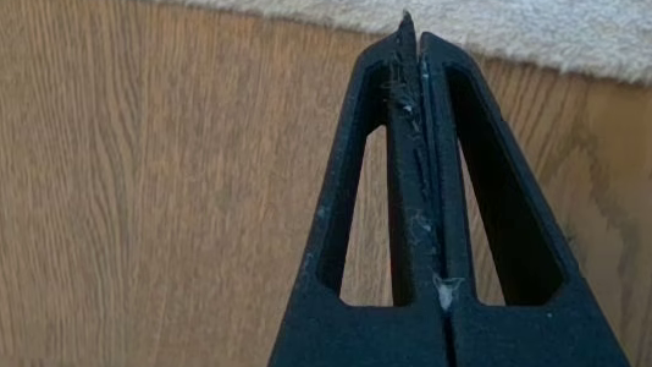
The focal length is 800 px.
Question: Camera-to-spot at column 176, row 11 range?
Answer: 46.0cm

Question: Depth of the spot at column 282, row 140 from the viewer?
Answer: 50.0cm

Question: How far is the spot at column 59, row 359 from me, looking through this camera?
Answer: 59.7cm

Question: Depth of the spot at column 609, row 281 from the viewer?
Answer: 54.0cm

